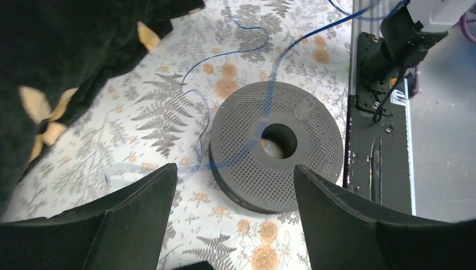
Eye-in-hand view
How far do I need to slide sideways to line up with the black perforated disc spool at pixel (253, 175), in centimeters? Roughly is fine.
right 2

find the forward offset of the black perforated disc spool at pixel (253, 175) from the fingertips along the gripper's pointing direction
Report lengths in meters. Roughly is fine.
0.09

